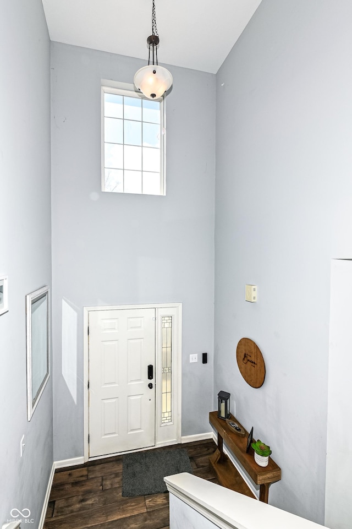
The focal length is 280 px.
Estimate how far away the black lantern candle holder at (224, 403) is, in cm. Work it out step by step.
Edge pixels: (224, 391), (223, 419)
Actual span ≈ 33.2 cm
Span in pixels = √((224 − 223)² + (419 − 391)²) = 28 px
Distance from the camera = focal length × actual span ÷ span in pixels = 280 × 33.2 ÷ 28 = 332.0 cm
